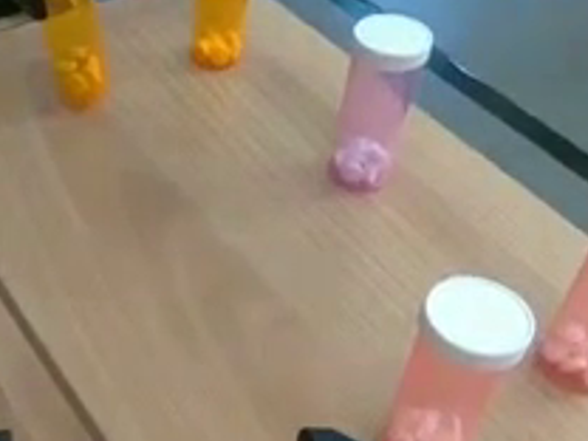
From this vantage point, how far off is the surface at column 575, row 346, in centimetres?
Approx. 30.2 centimetres.
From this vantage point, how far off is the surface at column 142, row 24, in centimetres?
Approx. 43.8 centimetres.
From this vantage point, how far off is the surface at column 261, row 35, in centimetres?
Approx. 44.1 centimetres.
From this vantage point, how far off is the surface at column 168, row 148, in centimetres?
Approx. 37.2 centimetres.
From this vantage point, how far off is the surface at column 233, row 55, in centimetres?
Approx. 41.8 centimetres.
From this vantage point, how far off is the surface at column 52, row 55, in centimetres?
Approx. 37.7 centimetres.
